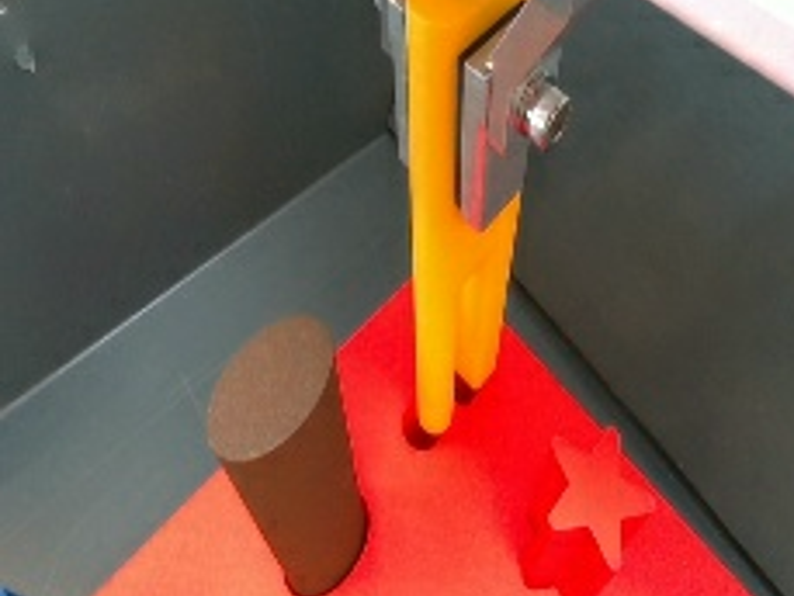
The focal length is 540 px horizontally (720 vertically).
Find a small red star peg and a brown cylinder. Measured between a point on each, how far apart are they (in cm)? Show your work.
Small red star peg: at (584, 511), depth: about 16.9 cm
Brown cylinder: at (279, 427), depth: about 12.6 cm
Difference across the image: about 8.8 cm
Depth difference = 16.9 - 12.6 = 4.3 cm
Distance = sqrt(difference across the image^2 + depth difference^2) = sqrt(8.8^2 + 4.3^2) = 9.8 cm
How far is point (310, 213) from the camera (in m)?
0.352
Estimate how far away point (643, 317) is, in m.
0.283
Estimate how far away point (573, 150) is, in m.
0.305
